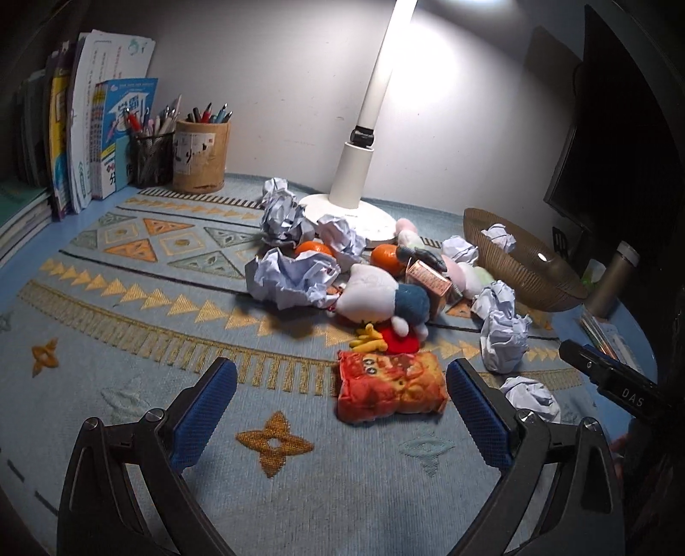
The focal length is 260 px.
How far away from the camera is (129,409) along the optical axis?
0.366 feet

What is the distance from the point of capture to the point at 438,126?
0.387m

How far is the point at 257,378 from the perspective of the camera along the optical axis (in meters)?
0.163

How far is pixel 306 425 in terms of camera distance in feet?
0.478

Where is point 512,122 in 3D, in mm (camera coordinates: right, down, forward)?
(342, -322, 362)

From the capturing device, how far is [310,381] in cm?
17.3

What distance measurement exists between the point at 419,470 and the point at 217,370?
0.448ft

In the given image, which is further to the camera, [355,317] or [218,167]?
[218,167]

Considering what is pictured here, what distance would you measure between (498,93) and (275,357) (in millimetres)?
564

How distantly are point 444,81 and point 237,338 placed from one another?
50.1 centimetres

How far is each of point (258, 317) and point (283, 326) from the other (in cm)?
2.2

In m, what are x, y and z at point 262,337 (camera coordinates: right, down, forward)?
(-0.059, 0.040, 0.192)

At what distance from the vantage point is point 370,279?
22.3cm

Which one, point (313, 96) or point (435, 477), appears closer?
point (435, 477)

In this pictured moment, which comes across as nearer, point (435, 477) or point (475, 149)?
point (435, 477)

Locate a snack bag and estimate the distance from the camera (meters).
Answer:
(390, 387), 0.158 meters

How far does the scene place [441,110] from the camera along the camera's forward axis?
1.207ft

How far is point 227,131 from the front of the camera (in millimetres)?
341
